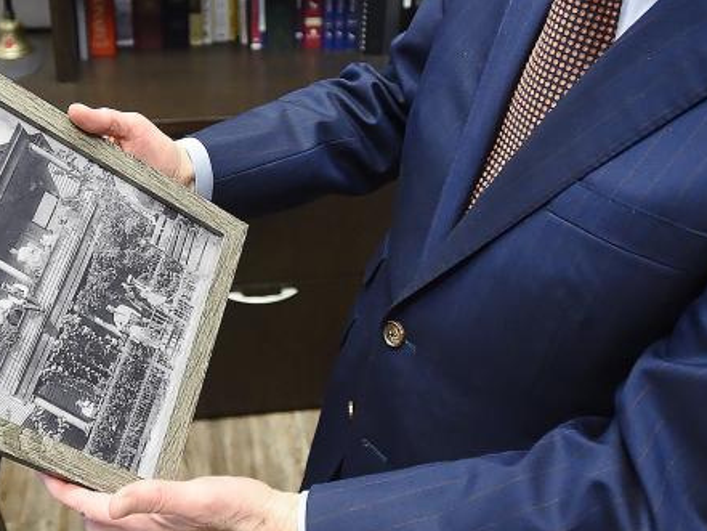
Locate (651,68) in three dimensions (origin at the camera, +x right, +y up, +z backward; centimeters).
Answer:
(23, 15, -76)

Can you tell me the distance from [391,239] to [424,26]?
26 cm

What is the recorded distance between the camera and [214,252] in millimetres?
1093

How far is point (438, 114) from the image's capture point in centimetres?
99

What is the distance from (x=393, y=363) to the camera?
0.97 metres

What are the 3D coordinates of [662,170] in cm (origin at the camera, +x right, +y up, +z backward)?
(23, 7, -74)

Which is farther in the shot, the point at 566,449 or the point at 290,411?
the point at 290,411

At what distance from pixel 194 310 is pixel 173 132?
842 millimetres

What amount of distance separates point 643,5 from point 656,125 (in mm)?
128

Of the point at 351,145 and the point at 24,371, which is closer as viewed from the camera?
the point at 24,371

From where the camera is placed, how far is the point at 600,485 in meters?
0.78

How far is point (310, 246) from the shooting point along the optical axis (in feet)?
6.67

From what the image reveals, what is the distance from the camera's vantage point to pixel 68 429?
89 cm

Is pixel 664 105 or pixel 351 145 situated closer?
pixel 664 105

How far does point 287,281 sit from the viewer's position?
2.08 meters

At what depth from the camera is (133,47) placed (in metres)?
2.08

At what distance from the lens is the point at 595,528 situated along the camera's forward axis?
781 millimetres

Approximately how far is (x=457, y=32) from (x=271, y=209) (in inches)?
12.5

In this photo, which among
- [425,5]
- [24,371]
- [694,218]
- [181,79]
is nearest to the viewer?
[694,218]

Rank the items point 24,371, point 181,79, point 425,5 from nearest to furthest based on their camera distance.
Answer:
point 24,371
point 425,5
point 181,79

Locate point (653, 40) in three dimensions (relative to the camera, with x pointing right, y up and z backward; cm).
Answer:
(23, 17, -76)

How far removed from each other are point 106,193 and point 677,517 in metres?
0.59

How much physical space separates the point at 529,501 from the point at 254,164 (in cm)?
50
